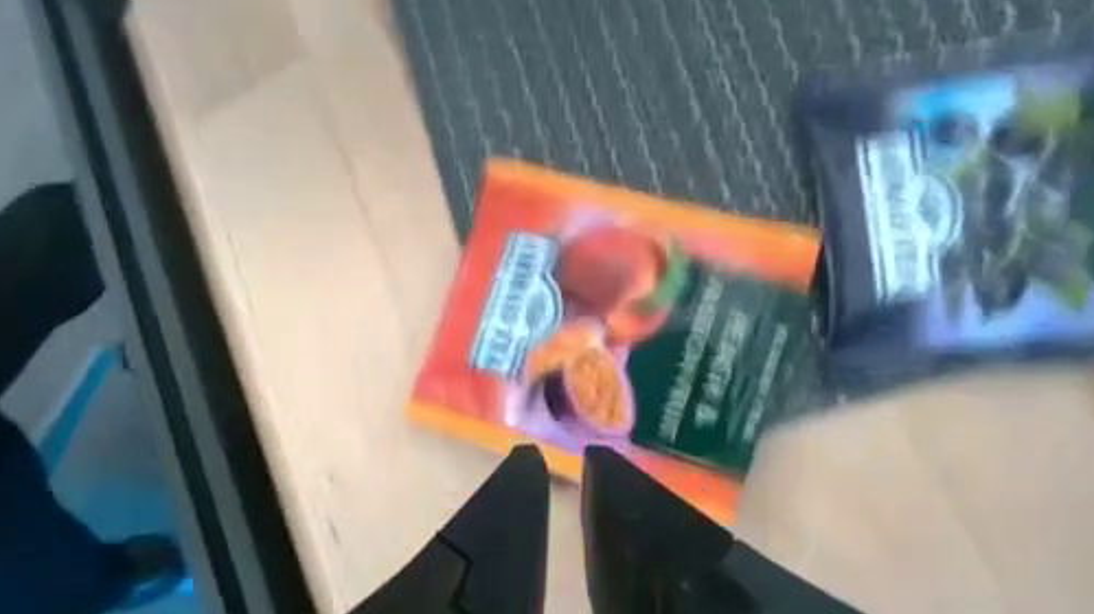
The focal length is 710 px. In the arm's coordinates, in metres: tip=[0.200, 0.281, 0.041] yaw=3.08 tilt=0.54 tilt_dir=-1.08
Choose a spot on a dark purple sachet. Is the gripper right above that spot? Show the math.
Dark purple sachet: pixel (1003, 196)
Spot straight below the gripper: (621, 464)
Offset right in the image ≈ 0.076 m
Offset up in the image ≈ 0.054 m
Image right, in the arm's axes = (cos(yaw), sin(yaw)) = (cos(3.08), sin(3.08)) = (-0.998, 0.062)
Image up, in the arm's axes = (-sin(yaw), cos(yaw)) = (-0.062, -0.998)
Move = offset right × image right + offset up × image up = 0.076 × (-0.998, 0.062) + 0.054 × (-0.062, -0.998) = (-0.079, -0.049) m
Goal = tip + move = (0.200, 0.281) + (-0.079, -0.049) = (0.121, 0.232) m
Length of the move = √((-0.079)² + (-0.049)²) = 0.093 m
Lined up (within 0.02 m)? 0.093 ≥ 0.02, so no
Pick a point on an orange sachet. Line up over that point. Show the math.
Orange sachet: pixel (619, 338)
Spot straight below the gripper: (621, 464)
Offset right in the image ≈ -0.001 m
Offset up in the image ≈ 0.027 m
Image right, in the arm's axes = (cos(yaw), sin(yaw)) = (cos(3.08), sin(3.08)) = (-0.998, 0.062)
Image up, in the arm's axes = (-sin(yaw), cos(yaw)) = (-0.062, -0.998)
Move = offset right × image right + offset up × image up = -0.001 × (-0.998, 0.062) + 0.027 × (-0.062, -0.998) = (-0.001, -0.027) m
Goal = tip + move = (0.200, 0.281) + (-0.001, -0.027) = (0.199, 0.254) m
Length of the move = √((-0.001)² + (-0.027)²) = 0.027 m
Lined up before the move (within 0.02 m)? 0.027 ≥ 0.02, so no
